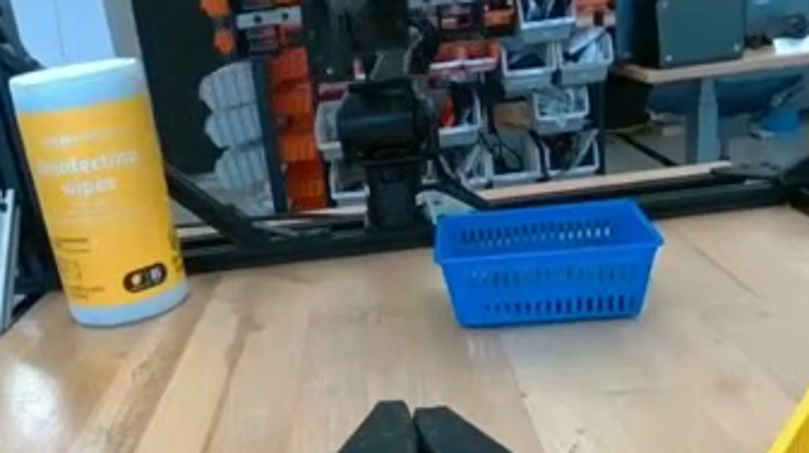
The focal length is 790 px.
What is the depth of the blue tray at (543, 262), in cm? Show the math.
Physical span ≈ 13.4 cm
Edges: (444, 273), (654, 255)
Span in the image = √((654 − 444)² + (273 − 255)²) = 211 px
Depth = focal length × physical span / span in the image = 790 × 13.4 / 211 = 50.2 cm
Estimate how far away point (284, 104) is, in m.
2.41
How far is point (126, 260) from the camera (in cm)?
63.8
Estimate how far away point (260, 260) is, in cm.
74.3
